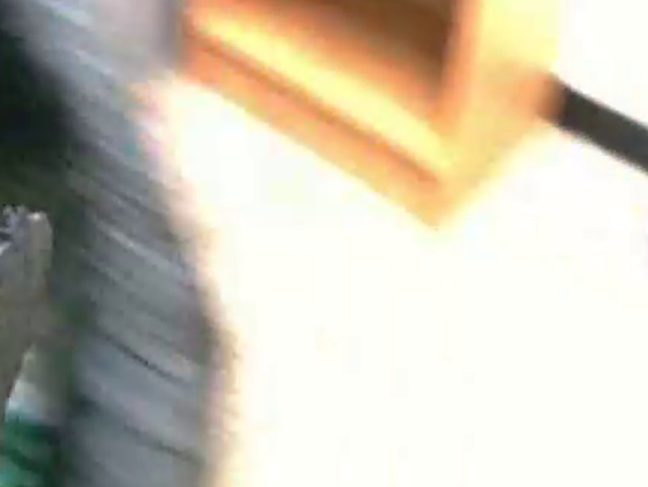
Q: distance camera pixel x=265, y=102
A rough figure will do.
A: 94 cm.
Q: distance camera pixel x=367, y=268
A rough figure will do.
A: 77 cm.
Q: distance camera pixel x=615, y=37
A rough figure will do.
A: 97 cm.
